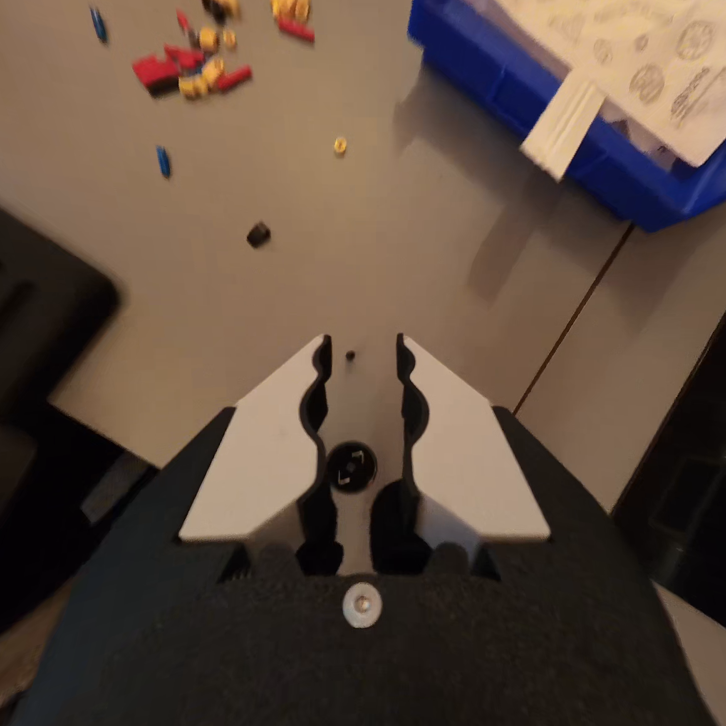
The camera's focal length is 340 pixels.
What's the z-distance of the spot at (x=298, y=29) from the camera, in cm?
22.5 cm
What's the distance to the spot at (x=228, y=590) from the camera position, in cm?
5.0 cm
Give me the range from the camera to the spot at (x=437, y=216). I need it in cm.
23.5 cm
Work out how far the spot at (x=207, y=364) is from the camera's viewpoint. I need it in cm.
21.4 cm
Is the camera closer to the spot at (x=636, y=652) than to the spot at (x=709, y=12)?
yes
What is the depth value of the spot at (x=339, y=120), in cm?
23.1 cm
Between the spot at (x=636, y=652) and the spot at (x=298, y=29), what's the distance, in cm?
32.3 cm
